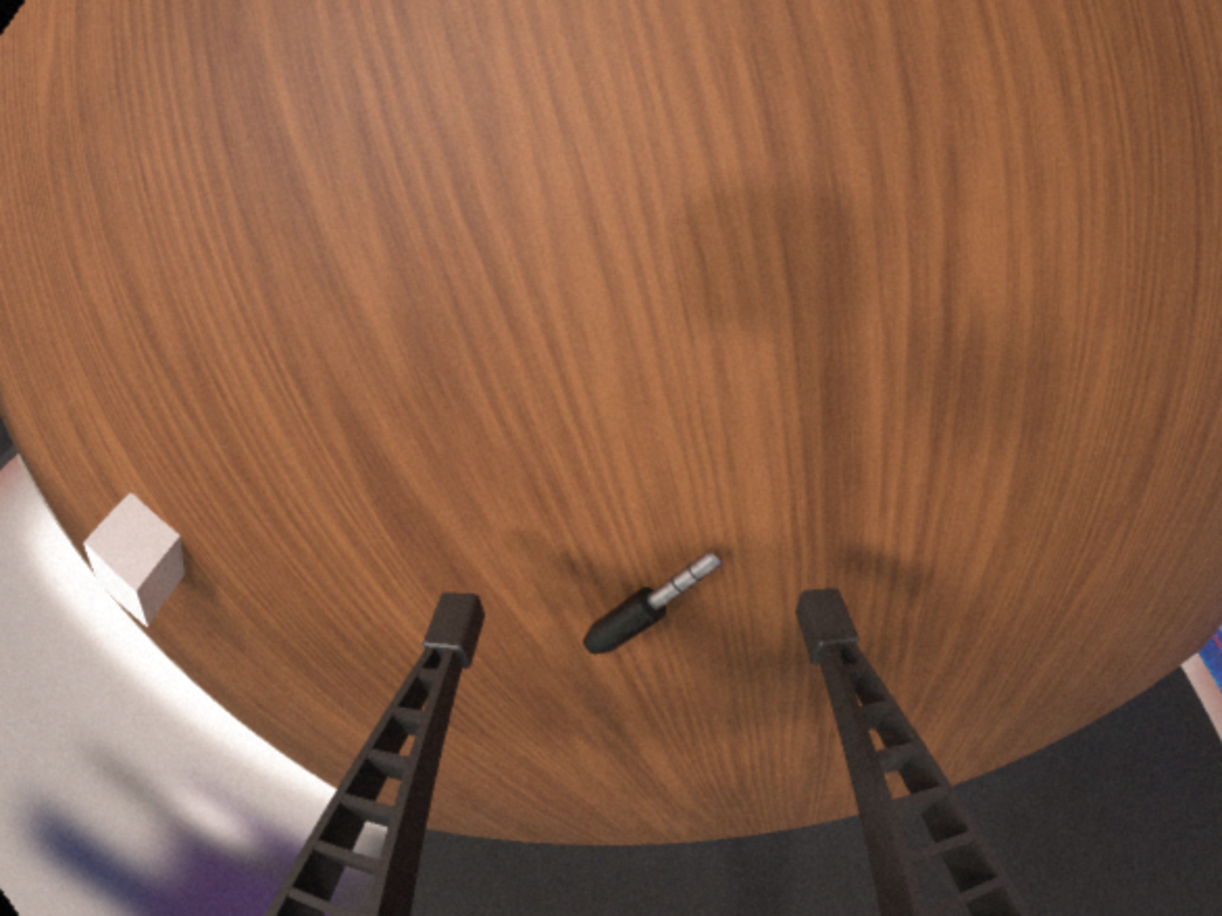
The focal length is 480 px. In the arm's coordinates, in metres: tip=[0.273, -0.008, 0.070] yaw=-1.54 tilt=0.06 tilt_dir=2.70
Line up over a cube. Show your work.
Cube: pixel (136, 558)
Spot straight below the gripper: (642, 517)
Error right in the image ≈ -0.242 m
Error up in the image ≈ -0.020 m
Image right, in the arm's axes = (cos(yaw), sin(yaw)) = (cos(-1.54), sin(-1.54)) = (0.031, -1.000)
Image up, in the arm's axes = (-sin(yaw), cos(yaw)) = (1.000, 0.031)
Move = error right · image right + error up · image up = -0.242 · (0.031, -1.000) + (-0.020) · (1.000, 0.031) = (-0.028, 0.241) m
New position = tip + move = (0.273, -0.008) + (-0.028, 0.241) = (0.245, 0.233) m
Distance to move = √((-0.028)² + 0.241²) = 0.243 m
Lined up already (within 0.02 m)? 0.243 ≥ 0.02, so no
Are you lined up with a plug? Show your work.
Plug: pixel (646, 606)
Spot straight below the gripper: (642, 517)
Error right in the image ≈ 0.001 m
Error up in the image ≈ -0.031 m
Image right, in the arm's axes = (cos(yaw), sin(yaw)) = (cos(-1.54), sin(-1.54)) = (0.031, -1.000)
Image up, in the arm's axes = (-sin(yaw), cos(yaw)) = (1.000, 0.031)
Move = error right · image right + error up · image up = 0.001 · (0.031, -1.000) + (-0.031) · (1.000, 0.031) = (-0.031, -0.002) m
New position = tip + move = (0.273, -0.008) + (-0.031, -0.002) = (0.242, -0.010) m
Distance to move = √((-0.031)² + (-0.002)²) = 0.031 m
Lined up (within 0.02 m)? 0.031 ≥ 0.02, so no
